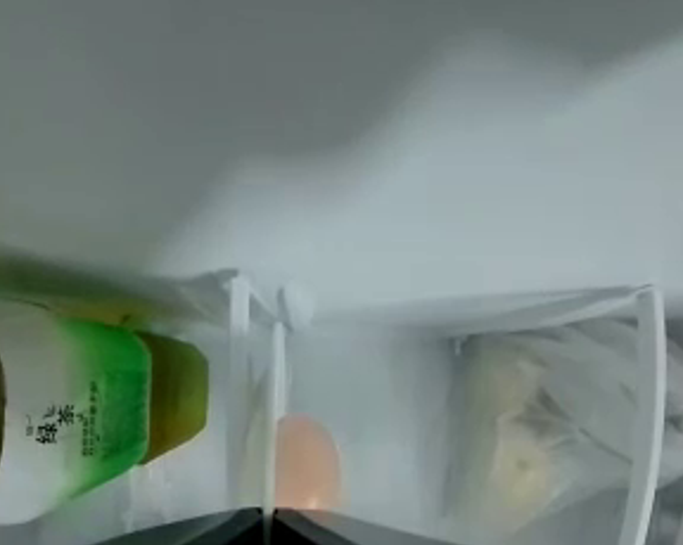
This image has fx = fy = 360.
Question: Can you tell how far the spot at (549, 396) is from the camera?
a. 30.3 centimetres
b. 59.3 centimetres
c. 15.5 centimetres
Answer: a. 30.3 centimetres

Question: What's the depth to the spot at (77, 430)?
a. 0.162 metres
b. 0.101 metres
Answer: b. 0.101 metres

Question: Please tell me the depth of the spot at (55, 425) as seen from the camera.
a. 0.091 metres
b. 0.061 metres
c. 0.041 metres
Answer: a. 0.091 metres

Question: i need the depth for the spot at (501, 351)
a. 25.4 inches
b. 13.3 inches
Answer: b. 13.3 inches

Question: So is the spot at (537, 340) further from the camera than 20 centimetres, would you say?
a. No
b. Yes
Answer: b. Yes

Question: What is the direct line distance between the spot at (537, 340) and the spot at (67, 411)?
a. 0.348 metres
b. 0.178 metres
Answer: a. 0.348 metres

